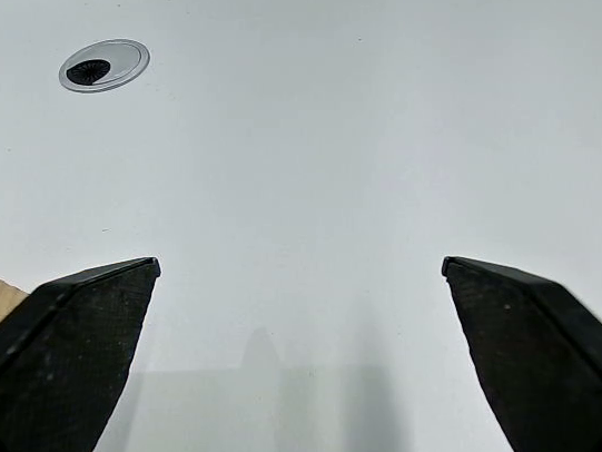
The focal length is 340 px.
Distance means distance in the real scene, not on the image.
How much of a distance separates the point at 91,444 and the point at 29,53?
0.30 meters

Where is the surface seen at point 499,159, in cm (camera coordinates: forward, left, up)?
(17.6, -10.2, 3.4)

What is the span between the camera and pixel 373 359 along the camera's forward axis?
0.406 feet

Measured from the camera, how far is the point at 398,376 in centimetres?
12.0

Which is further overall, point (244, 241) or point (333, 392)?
point (244, 241)

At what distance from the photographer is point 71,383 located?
63 millimetres

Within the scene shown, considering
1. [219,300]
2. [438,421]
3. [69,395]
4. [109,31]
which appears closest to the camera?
[69,395]

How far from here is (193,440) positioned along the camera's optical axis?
11.2cm

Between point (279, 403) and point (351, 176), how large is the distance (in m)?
0.11

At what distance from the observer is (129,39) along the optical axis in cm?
26.1

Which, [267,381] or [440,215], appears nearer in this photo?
[267,381]

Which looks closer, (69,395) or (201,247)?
(69,395)

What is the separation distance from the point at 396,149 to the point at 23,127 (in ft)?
0.73

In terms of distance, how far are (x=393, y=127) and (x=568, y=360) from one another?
0.16 m

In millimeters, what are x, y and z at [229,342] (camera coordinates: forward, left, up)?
(131, 28, -46)

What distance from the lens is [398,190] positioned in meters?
0.17

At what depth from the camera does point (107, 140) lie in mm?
200

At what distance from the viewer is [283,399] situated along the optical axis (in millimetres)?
118

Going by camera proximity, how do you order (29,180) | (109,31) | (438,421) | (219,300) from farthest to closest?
(109,31), (29,180), (219,300), (438,421)

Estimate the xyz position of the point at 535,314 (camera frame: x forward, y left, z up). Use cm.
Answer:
(6.1, -4.3, -1.6)

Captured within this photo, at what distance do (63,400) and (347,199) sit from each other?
0.13 metres

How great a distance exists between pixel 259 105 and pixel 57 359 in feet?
0.59

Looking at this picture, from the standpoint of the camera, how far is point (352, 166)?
18.0cm
